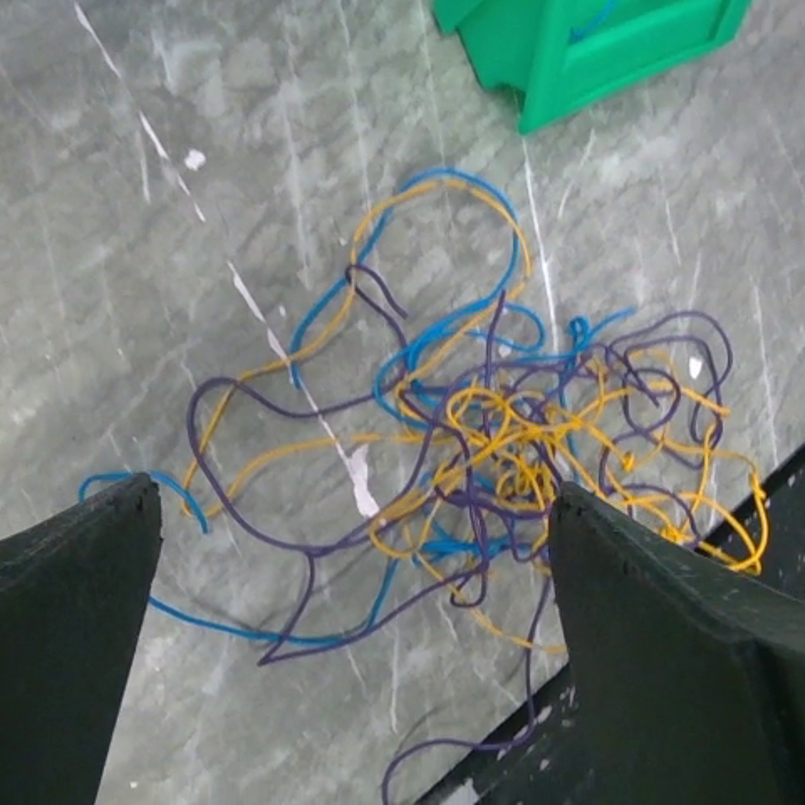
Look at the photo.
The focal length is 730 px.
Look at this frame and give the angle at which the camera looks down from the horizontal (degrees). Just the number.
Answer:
66
